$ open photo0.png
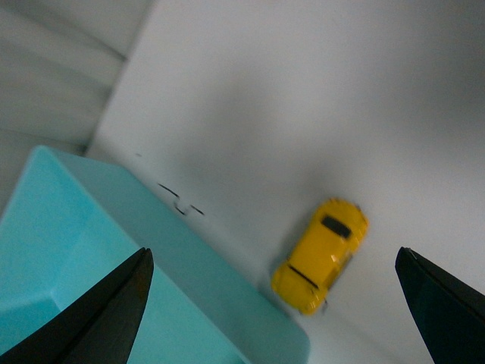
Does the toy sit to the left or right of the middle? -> Right.
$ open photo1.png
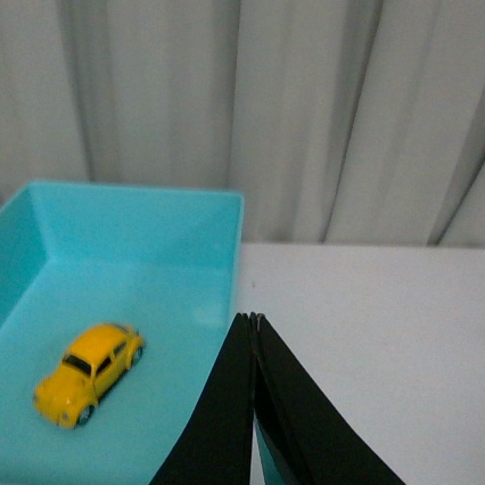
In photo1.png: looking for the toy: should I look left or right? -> Left.
